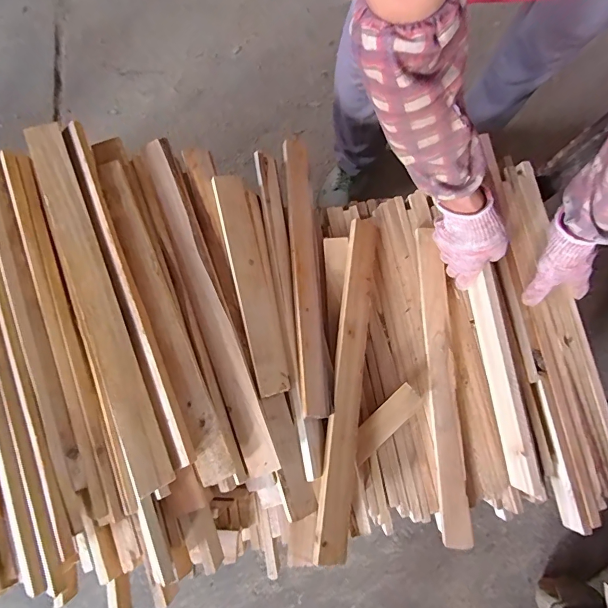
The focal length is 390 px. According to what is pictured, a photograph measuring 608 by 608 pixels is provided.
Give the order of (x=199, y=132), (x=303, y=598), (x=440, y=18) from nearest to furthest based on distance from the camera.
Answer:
(x=440, y=18) < (x=303, y=598) < (x=199, y=132)

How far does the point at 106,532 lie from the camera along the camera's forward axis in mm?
507

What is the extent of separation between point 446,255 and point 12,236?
596 mm

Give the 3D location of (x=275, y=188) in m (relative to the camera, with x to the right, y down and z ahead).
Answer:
(-0.046, -0.185, 0.630)

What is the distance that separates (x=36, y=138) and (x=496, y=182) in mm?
676

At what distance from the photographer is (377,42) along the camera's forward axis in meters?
0.321

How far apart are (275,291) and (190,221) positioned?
15.6cm

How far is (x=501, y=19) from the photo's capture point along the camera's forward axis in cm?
65.0

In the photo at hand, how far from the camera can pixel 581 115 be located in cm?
101.6

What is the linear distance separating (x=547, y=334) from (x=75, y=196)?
2.293ft

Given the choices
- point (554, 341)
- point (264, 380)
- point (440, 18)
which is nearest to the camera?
point (440, 18)

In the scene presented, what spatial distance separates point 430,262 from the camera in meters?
0.641

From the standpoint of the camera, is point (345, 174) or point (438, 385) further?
point (345, 174)

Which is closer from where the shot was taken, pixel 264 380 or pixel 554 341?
pixel 264 380

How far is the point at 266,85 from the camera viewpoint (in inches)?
40.23

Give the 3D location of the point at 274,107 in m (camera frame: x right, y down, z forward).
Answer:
(-0.076, -0.504, 1.010)

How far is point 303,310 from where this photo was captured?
1.907 ft

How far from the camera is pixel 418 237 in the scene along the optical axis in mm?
653

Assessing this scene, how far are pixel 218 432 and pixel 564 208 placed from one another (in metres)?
0.509

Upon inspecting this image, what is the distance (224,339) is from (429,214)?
394 mm

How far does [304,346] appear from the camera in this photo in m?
0.559

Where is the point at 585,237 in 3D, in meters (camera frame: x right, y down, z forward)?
(0.335, -0.079, 0.470)

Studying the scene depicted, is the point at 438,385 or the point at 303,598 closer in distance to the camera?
the point at 438,385
